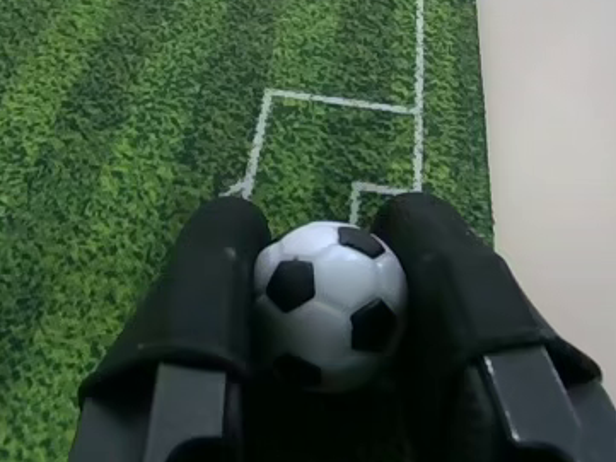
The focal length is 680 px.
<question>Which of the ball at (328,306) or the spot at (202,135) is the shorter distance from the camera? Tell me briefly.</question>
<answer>The nearer one is the ball at (328,306).</answer>
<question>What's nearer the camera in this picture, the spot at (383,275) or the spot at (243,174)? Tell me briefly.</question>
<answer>Closer: the spot at (383,275)</answer>
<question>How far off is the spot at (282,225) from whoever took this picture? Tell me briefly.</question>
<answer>Around 113 mm.</answer>
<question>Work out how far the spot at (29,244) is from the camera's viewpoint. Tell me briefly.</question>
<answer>Roughly 107 mm from the viewpoint.</answer>
